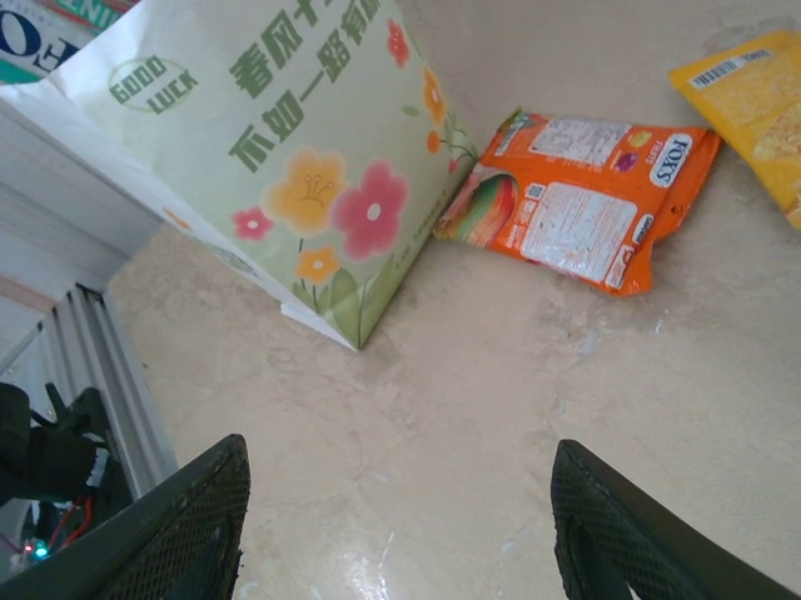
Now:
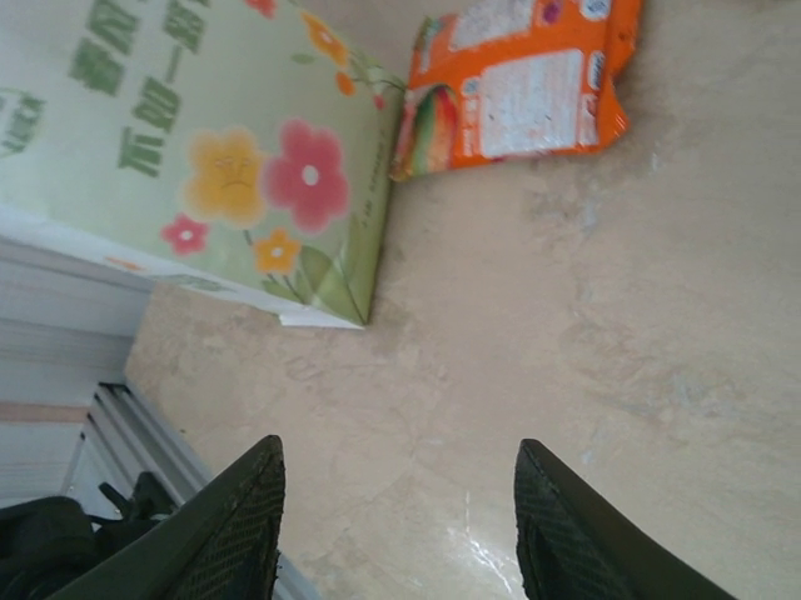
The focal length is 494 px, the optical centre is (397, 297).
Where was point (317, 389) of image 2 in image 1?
[290, 384]
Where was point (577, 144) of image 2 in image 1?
[602, 282]
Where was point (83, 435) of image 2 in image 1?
[40, 325]
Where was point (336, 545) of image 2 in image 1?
[253, 531]
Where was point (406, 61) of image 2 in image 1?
[486, 137]
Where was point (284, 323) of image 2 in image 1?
[283, 312]
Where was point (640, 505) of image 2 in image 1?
out of view
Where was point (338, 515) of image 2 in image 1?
[266, 505]
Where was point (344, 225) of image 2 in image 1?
[379, 261]
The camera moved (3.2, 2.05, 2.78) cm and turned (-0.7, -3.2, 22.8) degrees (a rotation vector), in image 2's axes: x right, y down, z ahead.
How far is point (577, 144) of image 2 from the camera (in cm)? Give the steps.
Match in image 1: (602, 282)
Lens distortion: small
With the camera's turn undone = (602, 282) rotated by (0.7, 3.2, -22.8) degrees = (611, 190)
Shift in y = 190 - 144 = 46 px
Pixels from centre = 190 - 297 = -107 px
Depth = (focal length × move down - pixels from centre × move ahead) / shift = (494 × 2.05 - (-107) × 2.78) / 46 = (1012.7 - (-297.46)) / 46 = 1310.16 / 46 = 28.5 cm
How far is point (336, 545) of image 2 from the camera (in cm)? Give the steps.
Match in image 1: (253, 531)
Lens distortion: small
With the camera's turn undone = (253, 531) rotated by (0.7, 3.2, -22.8) degrees = (381, 553)
Shift in x = 381 - 336 = 45 px
Pixels from centre = 381 - 397 = -16 px
Depth = (focal length × move right - pixels from centre × move ahead) / shift = (494 × 3.2 - (-16) × 2.78) / 45 = (1580.8 - (-44.48)) / 45 = 1625.28 / 45 = 36.1 cm
